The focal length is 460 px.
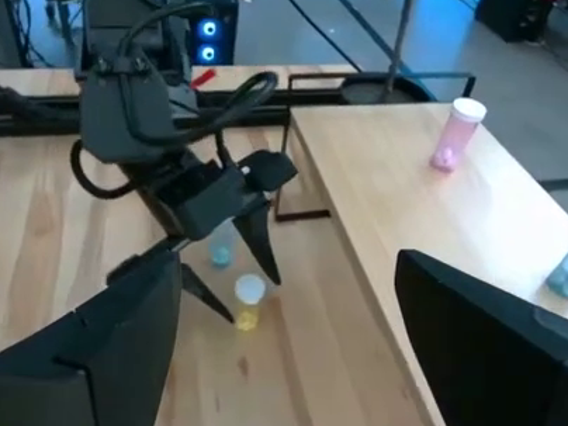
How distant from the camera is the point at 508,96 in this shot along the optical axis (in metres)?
2.743

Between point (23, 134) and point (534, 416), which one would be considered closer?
point (534, 416)

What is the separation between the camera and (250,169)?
388mm

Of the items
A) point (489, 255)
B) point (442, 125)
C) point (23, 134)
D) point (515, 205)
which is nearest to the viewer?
point (489, 255)

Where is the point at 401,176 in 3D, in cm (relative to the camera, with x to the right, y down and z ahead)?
(10.1, -3.2, 40.1)

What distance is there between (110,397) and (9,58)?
1808mm

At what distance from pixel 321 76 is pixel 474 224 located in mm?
313

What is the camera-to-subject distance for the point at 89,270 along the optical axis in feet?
1.512

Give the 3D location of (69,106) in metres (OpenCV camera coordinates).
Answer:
(-0.306, -0.153, 0.629)

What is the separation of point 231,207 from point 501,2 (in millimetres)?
3774

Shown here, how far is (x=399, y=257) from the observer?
0.110 meters

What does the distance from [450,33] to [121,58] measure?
3.556 meters

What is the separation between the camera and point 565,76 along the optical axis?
3.031m

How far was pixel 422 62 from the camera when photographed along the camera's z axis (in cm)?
295.1

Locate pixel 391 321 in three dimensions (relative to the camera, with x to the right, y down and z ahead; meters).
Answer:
(0.067, 0.068, 0.294)

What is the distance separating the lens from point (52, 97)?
0.631 meters

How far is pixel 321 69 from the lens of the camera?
0.848 meters

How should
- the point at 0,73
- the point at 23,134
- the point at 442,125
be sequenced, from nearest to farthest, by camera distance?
1. the point at 442,125
2. the point at 23,134
3. the point at 0,73

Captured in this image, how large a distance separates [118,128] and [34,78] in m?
0.537

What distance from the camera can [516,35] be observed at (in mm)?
3366

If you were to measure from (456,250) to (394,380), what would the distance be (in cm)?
14.9

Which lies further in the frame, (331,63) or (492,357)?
(331,63)

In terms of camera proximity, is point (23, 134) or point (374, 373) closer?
point (374, 373)
